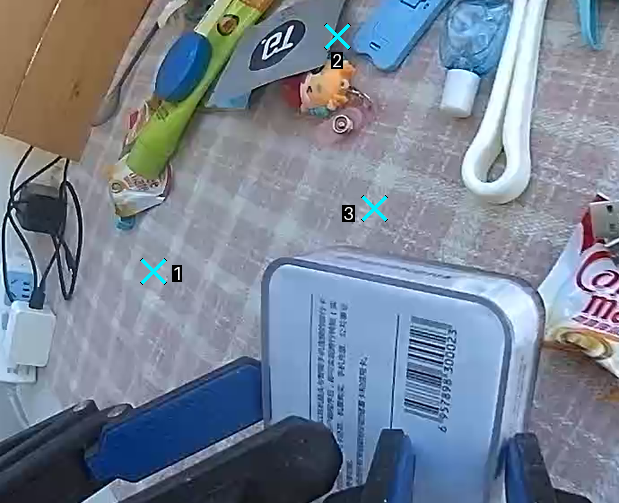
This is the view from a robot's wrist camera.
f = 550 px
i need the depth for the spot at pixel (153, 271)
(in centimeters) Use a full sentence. The scene depth at the spot at pixel (153, 271) is 36.1 cm.
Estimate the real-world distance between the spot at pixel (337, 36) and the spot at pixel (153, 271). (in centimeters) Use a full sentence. As the crow flies, the spot at pixel (337, 36) to the spot at pixel (153, 271) is 18.8 cm.
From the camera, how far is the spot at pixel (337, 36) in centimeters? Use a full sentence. Along the camera's viewing axis, the spot at pixel (337, 36) is 28.4 cm out.
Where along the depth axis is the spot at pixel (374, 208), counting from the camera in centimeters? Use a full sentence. The z-distance from the camera to the spot at pixel (374, 208) is 23.7 cm.
